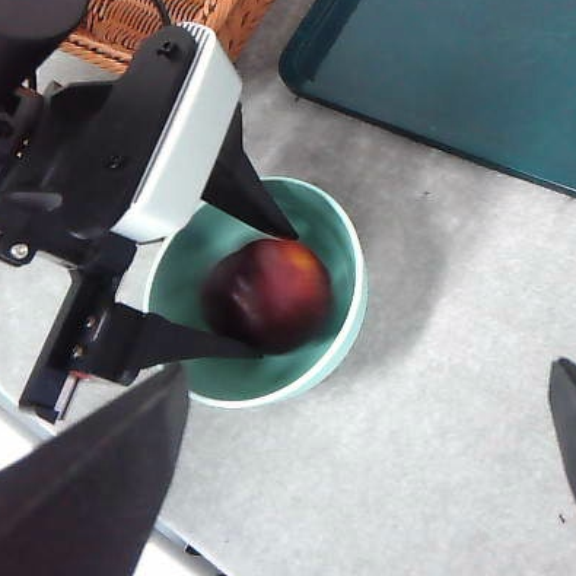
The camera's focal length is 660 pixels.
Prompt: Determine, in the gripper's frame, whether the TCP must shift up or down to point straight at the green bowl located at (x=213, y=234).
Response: Move the gripper down.

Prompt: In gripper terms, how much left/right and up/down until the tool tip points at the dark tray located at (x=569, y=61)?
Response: Translate 11.6 centimetres right and 2.2 centimetres up.

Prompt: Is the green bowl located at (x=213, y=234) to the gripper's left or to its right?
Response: The answer is left.

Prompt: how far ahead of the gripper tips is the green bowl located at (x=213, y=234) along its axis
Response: 22.9 centimetres from the fingertips.

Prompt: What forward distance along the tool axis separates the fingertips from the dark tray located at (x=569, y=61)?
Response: Around 28.7 centimetres forward.

